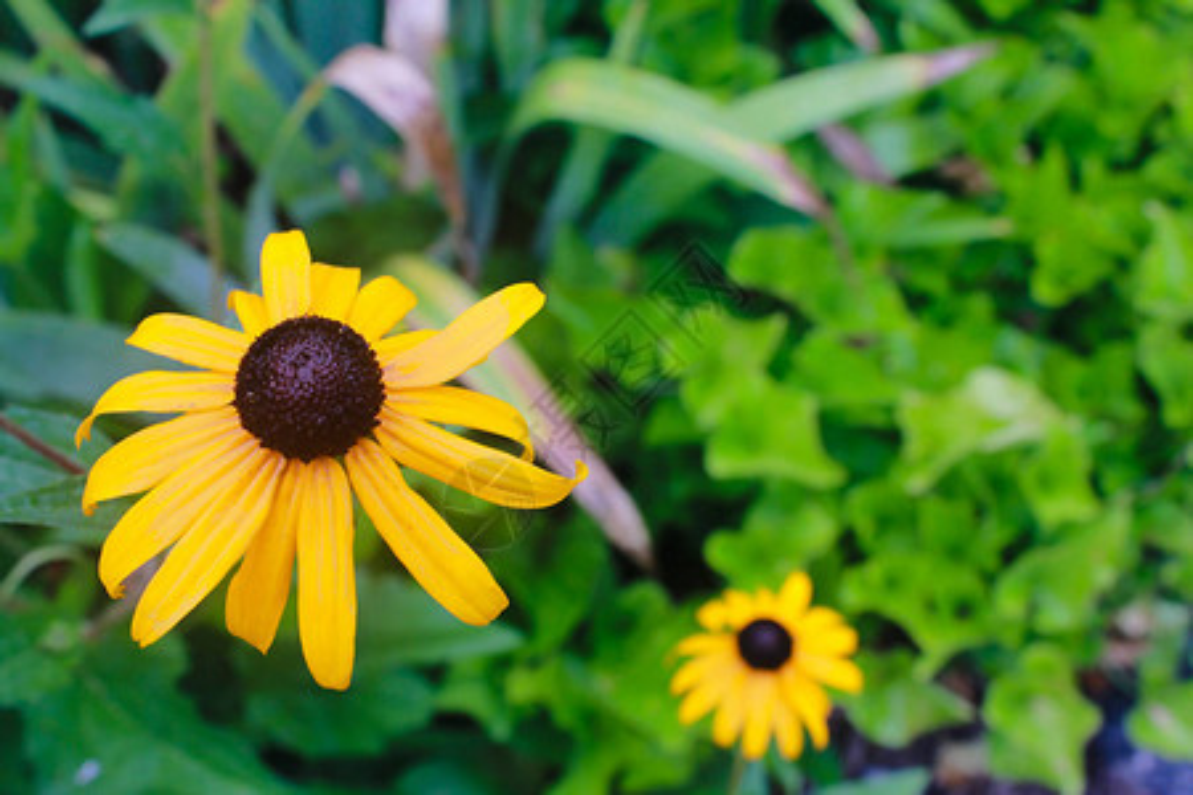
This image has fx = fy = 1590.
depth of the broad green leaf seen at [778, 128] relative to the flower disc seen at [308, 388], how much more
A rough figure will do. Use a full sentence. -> Taking the flower disc seen at [308, 388] as the reference, the broad green leaf seen at [778, 128] is farther away by 22 cm.
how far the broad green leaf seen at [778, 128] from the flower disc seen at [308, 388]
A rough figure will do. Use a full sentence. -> The segment joining the broad green leaf seen at [778, 128] and the flower disc seen at [308, 388] has a length of 24 cm.
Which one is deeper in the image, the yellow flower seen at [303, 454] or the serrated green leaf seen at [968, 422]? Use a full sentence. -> Of the pair the serrated green leaf seen at [968, 422] and the yellow flower seen at [303, 454], the one farther out is the serrated green leaf.
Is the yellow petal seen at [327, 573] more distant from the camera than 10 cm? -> yes
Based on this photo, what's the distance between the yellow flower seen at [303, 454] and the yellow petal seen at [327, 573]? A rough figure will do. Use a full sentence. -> Measured point to point, the yellow flower seen at [303, 454] and the yellow petal seen at [327, 573] are 2 cm apart.
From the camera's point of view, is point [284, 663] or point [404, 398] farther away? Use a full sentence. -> Comparing point [284, 663] and point [404, 398], the more distant object is point [284, 663].
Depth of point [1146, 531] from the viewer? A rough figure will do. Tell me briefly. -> In camera coordinates, point [1146, 531] has a depth of 43 cm.
